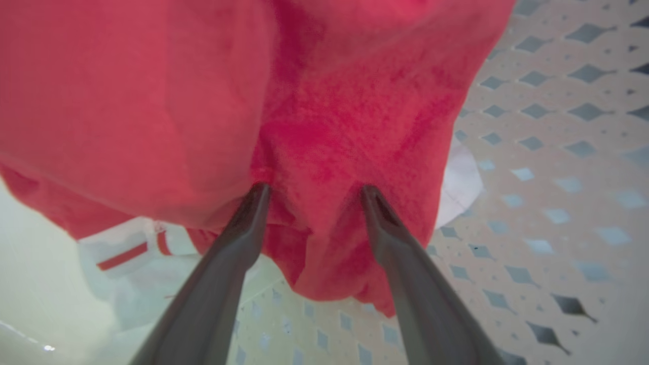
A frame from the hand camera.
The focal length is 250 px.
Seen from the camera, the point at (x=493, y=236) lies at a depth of 98 mm.
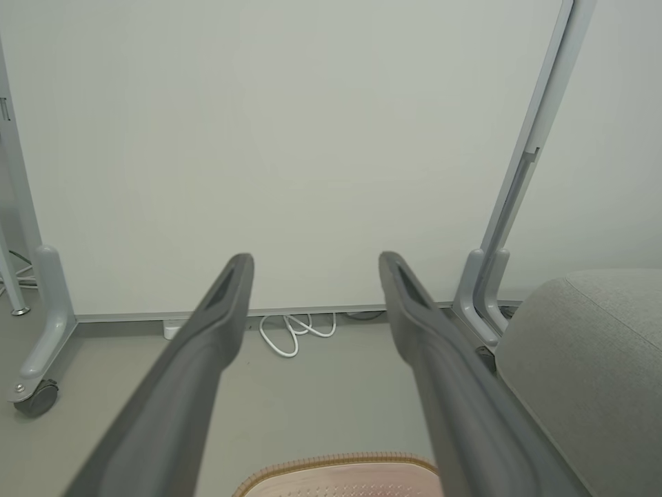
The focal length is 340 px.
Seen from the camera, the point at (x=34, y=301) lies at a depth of 837 mm.
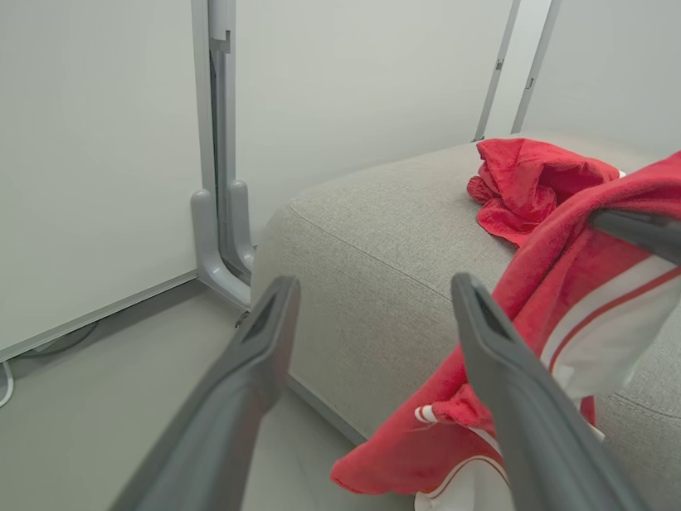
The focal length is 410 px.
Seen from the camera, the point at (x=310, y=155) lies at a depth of 932 mm.
